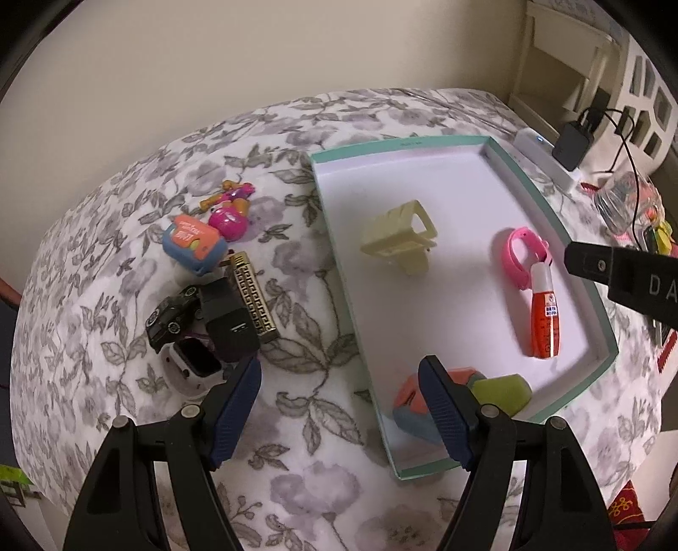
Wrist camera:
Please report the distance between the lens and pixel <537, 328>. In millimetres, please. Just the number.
155
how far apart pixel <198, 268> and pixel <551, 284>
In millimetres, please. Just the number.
282
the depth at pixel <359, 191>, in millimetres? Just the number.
250
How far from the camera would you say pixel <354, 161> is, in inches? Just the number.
10.2
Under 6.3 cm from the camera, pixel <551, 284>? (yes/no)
No.
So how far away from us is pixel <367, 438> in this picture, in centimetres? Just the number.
16.1
